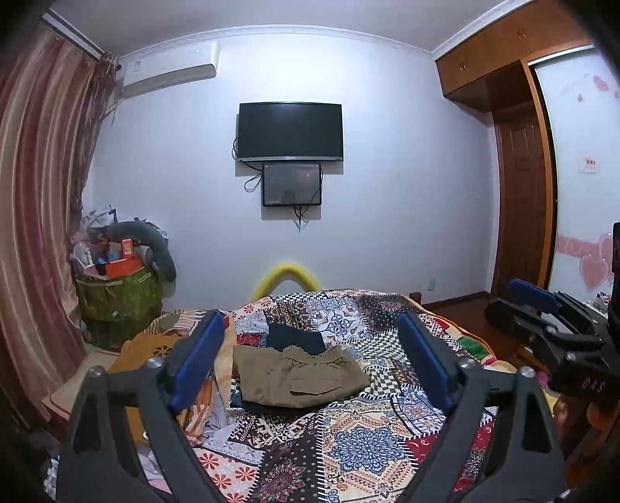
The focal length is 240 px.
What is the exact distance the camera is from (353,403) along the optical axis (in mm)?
417

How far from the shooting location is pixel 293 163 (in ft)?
4.975

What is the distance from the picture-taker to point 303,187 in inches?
61.31

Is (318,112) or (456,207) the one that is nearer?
(318,112)

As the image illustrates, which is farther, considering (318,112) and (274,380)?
(318,112)

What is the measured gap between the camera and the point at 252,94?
1433 millimetres

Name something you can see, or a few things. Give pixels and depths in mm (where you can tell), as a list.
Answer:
- TV [291, 132]: 1468 mm
- patchwork bedspread [349, 437]: 318 mm
- wooden wardrobe [519, 174]
- dark garment [297, 337]: 720 mm

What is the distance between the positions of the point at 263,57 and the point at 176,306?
2.081 m

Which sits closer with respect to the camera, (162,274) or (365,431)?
(365,431)

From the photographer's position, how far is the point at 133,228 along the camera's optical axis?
1276mm

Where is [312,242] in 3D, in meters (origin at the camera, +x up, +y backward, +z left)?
(0.048, -1.715, -0.011)

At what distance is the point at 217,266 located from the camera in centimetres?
163.6

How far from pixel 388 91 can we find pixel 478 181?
4.069ft

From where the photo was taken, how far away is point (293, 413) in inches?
18.40

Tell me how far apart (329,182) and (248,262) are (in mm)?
816

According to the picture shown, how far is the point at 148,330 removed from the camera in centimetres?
89.3

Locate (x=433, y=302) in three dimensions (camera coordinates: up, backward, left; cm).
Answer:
(-50.6, -202.4, -116.3)

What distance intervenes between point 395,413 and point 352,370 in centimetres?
16.7
